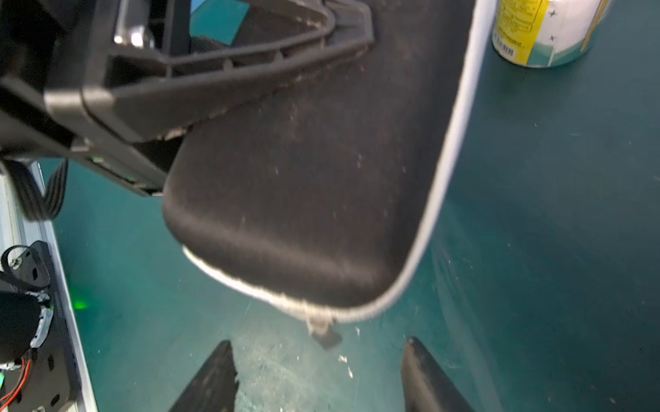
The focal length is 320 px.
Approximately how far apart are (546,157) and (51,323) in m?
0.50

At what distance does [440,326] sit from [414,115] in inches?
7.51

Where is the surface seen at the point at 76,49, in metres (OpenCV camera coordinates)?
(-0.067, -0.039, 0.079)

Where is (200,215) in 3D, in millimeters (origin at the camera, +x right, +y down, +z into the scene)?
(-37, 2, 90)

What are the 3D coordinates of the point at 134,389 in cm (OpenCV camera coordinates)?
(-17.8, 15.4, 29.3)

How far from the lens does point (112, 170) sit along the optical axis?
0.374 ft

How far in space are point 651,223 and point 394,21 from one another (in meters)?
0.24

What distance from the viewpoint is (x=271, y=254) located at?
3.38 inches

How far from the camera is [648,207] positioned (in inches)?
9.29

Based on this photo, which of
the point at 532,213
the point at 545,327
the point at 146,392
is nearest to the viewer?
the point at 545,327

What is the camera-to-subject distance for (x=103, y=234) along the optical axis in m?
0.38

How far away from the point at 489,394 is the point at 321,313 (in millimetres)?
190

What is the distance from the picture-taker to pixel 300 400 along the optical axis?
0.25 m

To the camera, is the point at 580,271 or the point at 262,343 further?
the point at 262,343

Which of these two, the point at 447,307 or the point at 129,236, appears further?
the point at 129,236

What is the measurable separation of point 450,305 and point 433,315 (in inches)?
0.55

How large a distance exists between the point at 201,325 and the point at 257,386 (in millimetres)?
75

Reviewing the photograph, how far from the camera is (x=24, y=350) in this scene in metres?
0.32

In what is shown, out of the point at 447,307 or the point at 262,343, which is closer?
the point at 447,307

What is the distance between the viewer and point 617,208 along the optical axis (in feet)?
0.79

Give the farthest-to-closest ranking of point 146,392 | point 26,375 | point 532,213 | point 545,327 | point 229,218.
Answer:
point 26,375
point 146,392
point 532,213
point 545,327
point 229,218

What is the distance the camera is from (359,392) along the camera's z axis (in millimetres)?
244

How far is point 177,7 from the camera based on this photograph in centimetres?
9.5
